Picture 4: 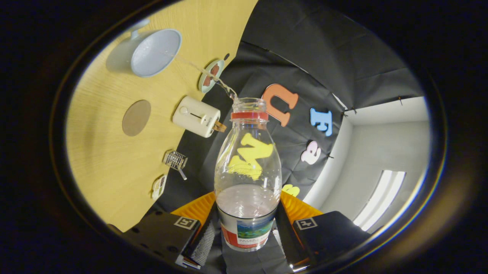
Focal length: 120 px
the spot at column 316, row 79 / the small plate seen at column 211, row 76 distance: 104cm
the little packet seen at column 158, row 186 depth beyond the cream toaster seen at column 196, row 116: 6cm
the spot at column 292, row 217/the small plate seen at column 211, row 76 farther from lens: the small plate seen at column 211, row 76
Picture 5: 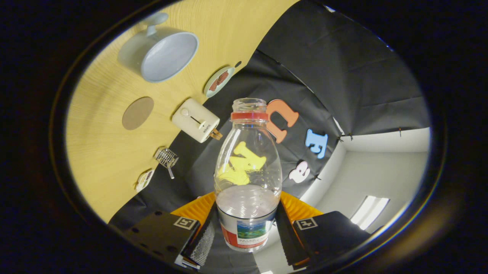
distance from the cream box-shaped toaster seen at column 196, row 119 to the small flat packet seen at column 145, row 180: 46cm
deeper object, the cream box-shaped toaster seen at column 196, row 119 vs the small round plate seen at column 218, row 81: the small round plate
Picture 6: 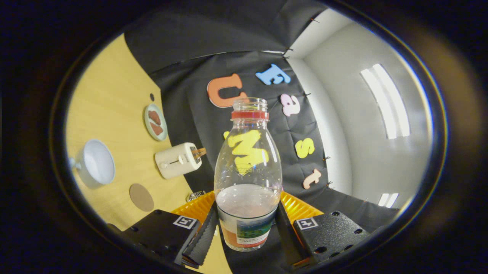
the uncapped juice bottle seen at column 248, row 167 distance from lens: 9cm
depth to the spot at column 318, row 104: 135cm
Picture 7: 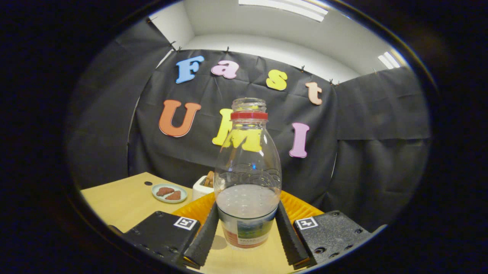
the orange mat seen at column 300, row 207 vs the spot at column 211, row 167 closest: the orange mat seen at column 300, row 207
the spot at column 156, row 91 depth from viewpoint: 78cm
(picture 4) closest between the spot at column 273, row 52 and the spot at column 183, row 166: the spot at column 183, row 166
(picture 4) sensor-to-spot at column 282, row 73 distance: 85cm
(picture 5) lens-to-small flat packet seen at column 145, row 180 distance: 44cm
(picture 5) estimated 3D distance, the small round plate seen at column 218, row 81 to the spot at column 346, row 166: 230cm
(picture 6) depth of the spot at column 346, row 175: 141cm
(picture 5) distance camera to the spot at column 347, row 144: 162cm
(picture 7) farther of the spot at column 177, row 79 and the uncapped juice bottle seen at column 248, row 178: the spot at column 177, row 79
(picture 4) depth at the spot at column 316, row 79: 95cm
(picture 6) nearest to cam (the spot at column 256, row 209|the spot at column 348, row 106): the spot at column 256, row 209
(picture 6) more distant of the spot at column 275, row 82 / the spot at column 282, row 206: the spot at column 275, row 82
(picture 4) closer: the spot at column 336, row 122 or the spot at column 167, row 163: the spot at column 167, row 163
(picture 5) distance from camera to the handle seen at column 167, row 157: 48cm
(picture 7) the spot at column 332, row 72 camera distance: 104cm
